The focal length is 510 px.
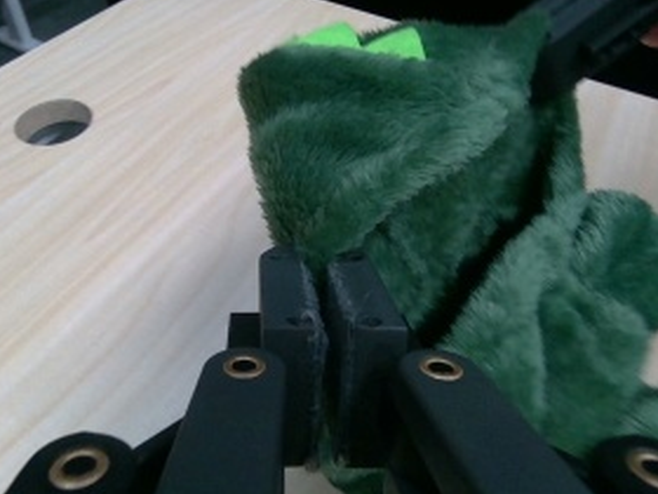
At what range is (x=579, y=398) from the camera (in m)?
0.133

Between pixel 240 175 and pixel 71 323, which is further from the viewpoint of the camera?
pixel 240 175

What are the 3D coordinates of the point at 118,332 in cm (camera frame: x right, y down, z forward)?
(-9.7, 3.9, 22.4)

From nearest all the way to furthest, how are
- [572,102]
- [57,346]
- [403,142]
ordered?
[403,142] < [572,102] < [57,346]

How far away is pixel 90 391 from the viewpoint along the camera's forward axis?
20.4 centimetres

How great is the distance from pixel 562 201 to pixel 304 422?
0.380ft

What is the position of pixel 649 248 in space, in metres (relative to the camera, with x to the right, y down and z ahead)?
(0.095, 0.000, 0.164)

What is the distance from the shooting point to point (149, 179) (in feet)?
0.949

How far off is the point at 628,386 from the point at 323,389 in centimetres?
9.1

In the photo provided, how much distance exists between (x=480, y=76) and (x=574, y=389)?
0.262 ft

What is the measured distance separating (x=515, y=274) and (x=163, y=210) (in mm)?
194

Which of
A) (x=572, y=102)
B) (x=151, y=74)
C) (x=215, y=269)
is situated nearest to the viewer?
(x=572, y=102)

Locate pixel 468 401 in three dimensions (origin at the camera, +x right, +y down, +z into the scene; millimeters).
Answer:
(17, 19, 66)

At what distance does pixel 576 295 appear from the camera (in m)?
0.149

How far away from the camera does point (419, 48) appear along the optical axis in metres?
0.134

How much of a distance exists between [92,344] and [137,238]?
6.4 centimetres

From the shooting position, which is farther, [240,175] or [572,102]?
[240,175]

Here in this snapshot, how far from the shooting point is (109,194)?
0.915 feet

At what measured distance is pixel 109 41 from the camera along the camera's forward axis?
384 mm

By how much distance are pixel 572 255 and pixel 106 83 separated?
12.61 inches

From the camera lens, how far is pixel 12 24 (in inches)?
58.09

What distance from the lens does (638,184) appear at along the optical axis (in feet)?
1.074
